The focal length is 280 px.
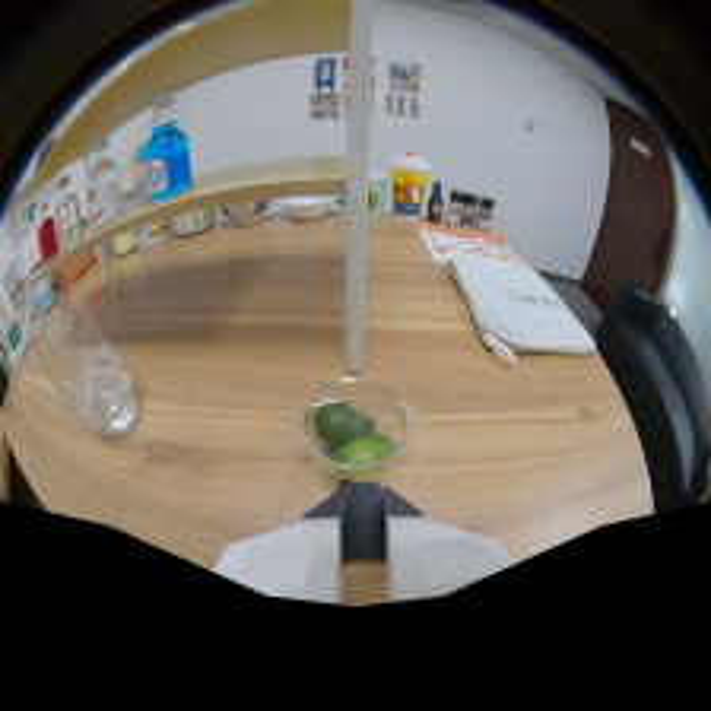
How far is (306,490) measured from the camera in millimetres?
168

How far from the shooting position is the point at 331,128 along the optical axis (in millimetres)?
1340

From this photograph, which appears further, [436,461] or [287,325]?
[287,325]

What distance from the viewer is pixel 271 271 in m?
0.372

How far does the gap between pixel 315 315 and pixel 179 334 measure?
6.45 inches

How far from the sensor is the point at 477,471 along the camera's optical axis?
17.7 cm

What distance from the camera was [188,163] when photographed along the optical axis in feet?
0.442

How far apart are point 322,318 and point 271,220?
396mm

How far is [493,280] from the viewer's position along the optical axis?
0.334m

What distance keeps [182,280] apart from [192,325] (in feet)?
0.461

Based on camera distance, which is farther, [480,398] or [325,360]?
[325,360]

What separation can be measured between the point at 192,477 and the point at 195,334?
0.169 metres

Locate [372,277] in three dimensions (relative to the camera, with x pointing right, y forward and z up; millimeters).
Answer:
(23, 359, 106)

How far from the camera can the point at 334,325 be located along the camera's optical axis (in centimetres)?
28.7

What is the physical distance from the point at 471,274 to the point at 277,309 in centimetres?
25.3

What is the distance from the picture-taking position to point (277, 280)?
351 millimetres

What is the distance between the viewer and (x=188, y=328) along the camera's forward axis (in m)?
0.283

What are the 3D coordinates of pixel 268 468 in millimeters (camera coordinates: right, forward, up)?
(-61, 177, -78)

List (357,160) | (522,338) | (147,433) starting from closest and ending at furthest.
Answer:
1. (357,160)
2. (147,433)
3. (522,338)

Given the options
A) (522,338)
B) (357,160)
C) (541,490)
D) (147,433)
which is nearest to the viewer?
(357,160)

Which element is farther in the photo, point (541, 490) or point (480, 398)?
point (480, 398)

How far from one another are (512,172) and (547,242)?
735 mm

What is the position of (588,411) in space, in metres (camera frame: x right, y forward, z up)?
(0.246, 0.209, -0.057)
